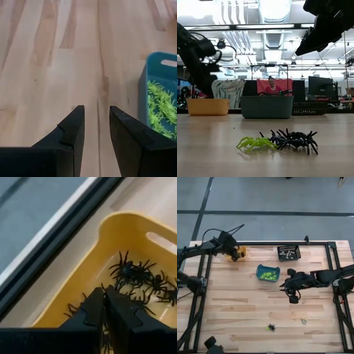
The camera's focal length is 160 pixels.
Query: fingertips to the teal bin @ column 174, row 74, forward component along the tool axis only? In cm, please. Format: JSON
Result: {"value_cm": 18.7}
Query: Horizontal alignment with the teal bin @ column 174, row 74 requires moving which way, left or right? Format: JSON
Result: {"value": "right"}
